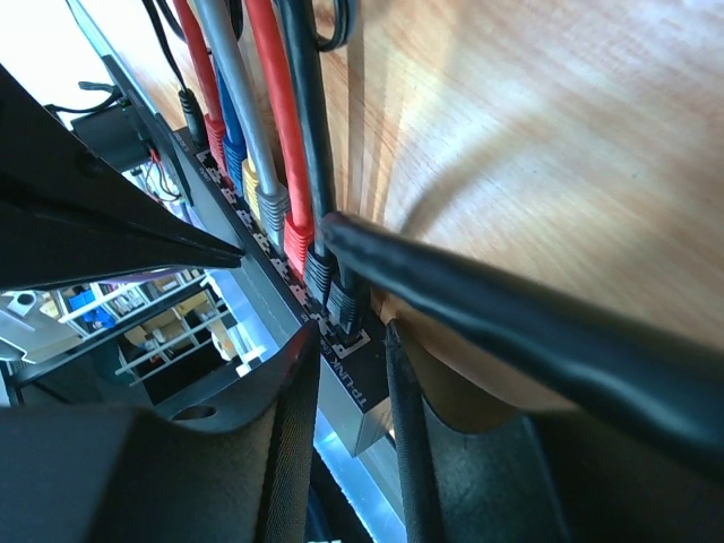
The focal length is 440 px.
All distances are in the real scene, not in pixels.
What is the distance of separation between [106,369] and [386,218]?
4874 millimetres

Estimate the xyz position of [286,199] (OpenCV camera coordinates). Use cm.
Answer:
(-2.4, -2.3, 14.7)

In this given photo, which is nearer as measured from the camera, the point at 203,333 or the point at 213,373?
the point at 213,373

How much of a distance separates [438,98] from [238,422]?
62 millimetres

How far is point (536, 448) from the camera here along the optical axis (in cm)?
3.4

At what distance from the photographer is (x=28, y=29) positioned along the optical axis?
1.932 ft

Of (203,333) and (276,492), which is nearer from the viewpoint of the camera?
(276,492)

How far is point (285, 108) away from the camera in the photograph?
0.109 m

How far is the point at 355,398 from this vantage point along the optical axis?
14.4 cm

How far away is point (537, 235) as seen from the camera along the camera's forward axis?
0.071 metres

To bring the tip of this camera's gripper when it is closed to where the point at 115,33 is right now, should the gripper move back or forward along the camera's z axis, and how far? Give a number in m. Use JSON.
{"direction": "forward", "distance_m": 0.226}

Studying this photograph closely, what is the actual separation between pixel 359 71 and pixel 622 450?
83mm

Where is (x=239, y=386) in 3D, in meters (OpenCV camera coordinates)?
(-0.024, 0.024, 0.090)

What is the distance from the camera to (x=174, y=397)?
386.2cm

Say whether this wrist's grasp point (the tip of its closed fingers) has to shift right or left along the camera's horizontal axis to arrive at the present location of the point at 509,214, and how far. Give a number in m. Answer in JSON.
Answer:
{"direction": "right", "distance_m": 0.027}

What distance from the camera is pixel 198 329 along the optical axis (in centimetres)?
438.8

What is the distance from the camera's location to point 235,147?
157 mm

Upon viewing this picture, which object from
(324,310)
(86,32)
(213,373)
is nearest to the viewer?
(324,310)

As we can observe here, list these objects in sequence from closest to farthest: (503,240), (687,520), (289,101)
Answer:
(687,520)
(503,240)
(289,101)

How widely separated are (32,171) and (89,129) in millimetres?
373

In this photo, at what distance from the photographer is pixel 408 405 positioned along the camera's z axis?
0.090 m

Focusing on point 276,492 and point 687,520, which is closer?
point 687,520

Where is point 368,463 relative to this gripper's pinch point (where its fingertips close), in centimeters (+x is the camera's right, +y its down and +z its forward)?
(0.9, 12.3, 17.3)

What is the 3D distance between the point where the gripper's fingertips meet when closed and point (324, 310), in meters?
0.014

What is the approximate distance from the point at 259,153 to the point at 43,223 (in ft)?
0.196

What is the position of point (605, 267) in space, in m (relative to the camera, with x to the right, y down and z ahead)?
(0.036, 0.000, 0.063)

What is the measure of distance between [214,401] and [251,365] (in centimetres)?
77.1
